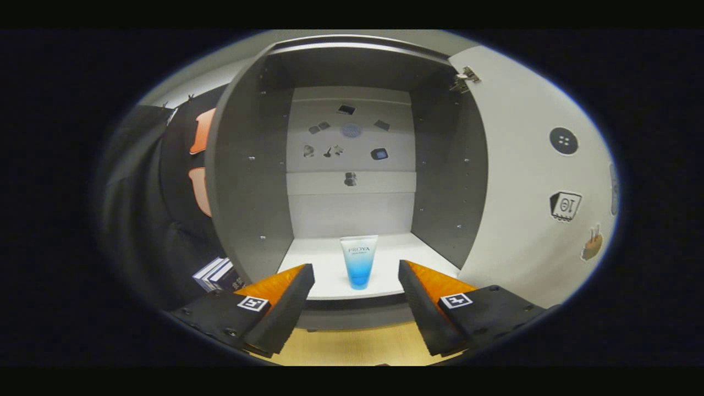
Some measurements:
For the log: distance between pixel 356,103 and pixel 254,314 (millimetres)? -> About 570mm, straight-line.
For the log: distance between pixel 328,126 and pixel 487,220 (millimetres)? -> About 471mm, straight-line.
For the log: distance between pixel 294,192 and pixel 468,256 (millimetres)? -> About 472mm, straight-line.
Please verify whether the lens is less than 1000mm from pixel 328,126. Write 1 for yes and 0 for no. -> 1
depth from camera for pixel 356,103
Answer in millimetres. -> Pixel 356,103 sits about 457mm away.
